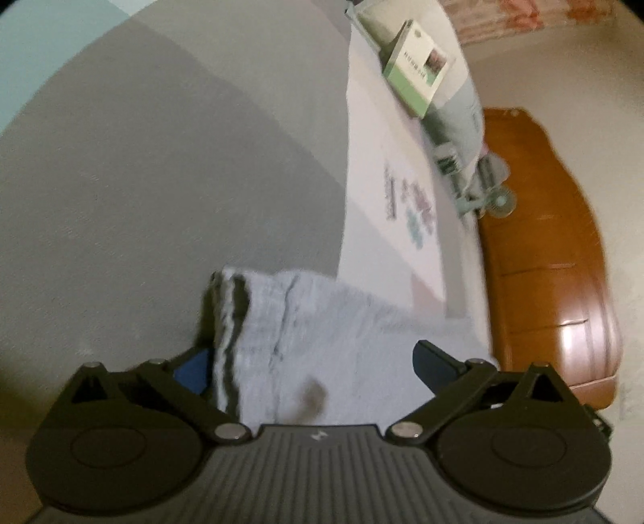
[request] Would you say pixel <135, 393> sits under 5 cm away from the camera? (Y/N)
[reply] N
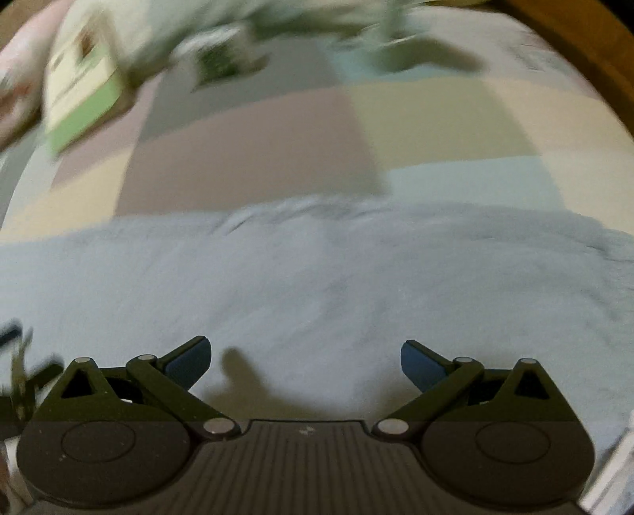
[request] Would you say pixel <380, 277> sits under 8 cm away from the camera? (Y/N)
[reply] N
